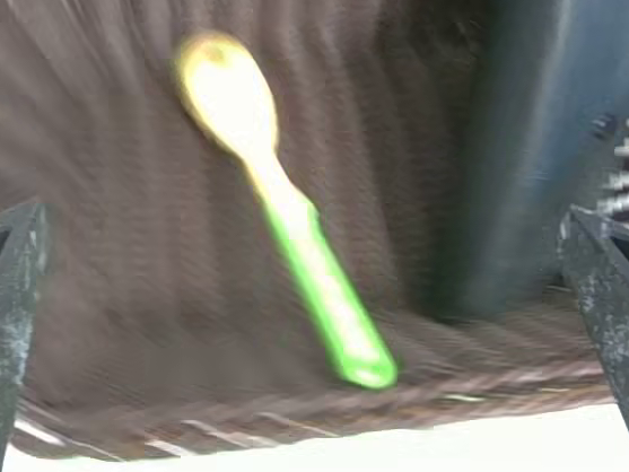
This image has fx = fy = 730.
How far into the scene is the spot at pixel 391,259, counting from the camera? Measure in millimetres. 347
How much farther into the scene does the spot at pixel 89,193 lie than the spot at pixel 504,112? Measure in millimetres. 51
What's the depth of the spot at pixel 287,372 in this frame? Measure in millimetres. 262
